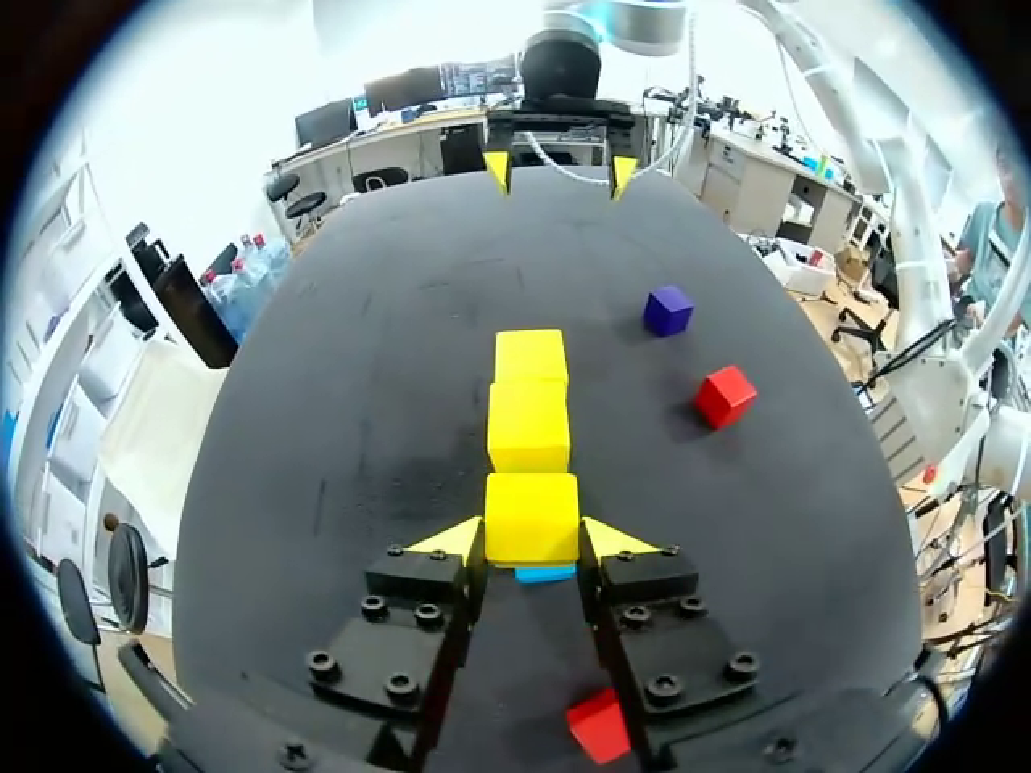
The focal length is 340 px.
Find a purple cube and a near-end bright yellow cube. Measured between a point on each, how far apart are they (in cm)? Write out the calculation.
Purple cube: pixel (667, 313), depth ≈ 25.7 cm
Near-end bright yellow cube: pixel (527, 355), depth ≈ 14.7 cm
Gap in the image plane ≈ 12.3 cm
Depth gap = 25.7 − 14.7 = 11.0 cm
Distance = √(gap in the image plane² + depth gap²) = √(12.3² + 11.0²) = 16.5 cm
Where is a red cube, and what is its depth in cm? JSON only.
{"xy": [725, 398], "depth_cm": 20.3}
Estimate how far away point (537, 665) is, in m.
0.14
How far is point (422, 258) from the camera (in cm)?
36.7
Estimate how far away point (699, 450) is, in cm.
21.3
